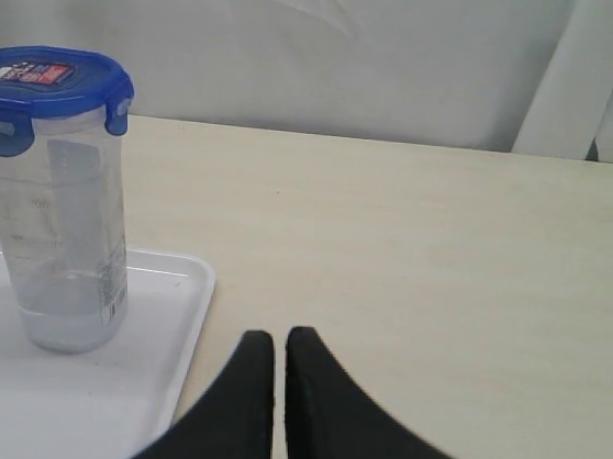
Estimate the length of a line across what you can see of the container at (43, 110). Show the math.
True span ≈ 18.4 cm
Edge pixels: (23, 48), (118, 325)
Span in pixels = √((118 - 23)² + (325 - 48)²) = 293 px
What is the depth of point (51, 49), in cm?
30.9
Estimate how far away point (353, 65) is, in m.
0.703
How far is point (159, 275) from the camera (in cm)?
43.9
